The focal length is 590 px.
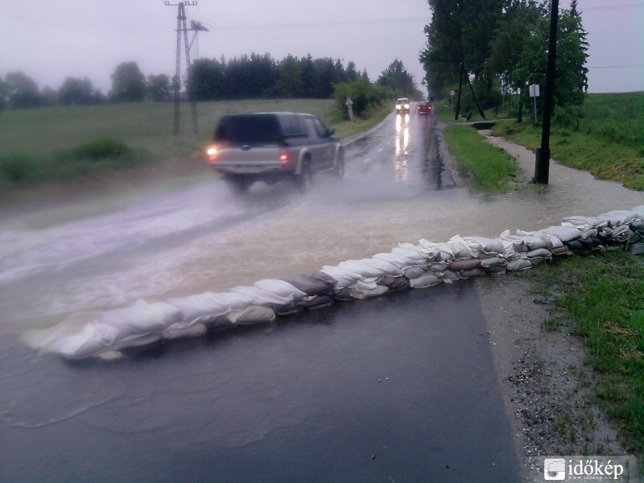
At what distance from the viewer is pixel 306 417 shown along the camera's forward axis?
416cm

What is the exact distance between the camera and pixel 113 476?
11.6ft

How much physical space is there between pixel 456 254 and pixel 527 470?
4292 mm

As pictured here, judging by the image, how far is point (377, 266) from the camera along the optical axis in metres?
7.14

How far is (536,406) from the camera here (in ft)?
13.8

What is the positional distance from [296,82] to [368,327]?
23937 mm

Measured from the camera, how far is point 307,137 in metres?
15.5

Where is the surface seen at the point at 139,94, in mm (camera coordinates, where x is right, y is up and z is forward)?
(-5581, 4497, 17969)

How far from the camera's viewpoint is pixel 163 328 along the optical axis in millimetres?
5574

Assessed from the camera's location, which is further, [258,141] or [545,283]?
[258,141]

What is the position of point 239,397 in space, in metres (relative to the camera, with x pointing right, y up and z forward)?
(-0.63, -1.19, 4.50)

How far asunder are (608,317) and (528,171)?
13.2m

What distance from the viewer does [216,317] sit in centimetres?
586

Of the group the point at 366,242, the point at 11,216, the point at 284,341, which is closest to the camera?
the point at 284,341

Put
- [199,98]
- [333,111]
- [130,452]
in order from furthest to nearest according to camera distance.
[333,111] > [199,98] > [130,452]

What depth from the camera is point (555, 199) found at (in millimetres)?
13227

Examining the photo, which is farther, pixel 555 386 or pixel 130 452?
pixel 555 386

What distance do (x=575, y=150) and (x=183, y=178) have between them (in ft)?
47.3

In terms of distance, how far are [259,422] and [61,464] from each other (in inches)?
50.4

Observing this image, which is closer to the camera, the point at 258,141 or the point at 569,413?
the point at 569,413

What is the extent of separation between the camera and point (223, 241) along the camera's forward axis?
1010 cm

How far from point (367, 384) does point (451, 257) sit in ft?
10.8

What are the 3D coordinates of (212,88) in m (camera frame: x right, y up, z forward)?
(-4.28, 5.99, 23.05)
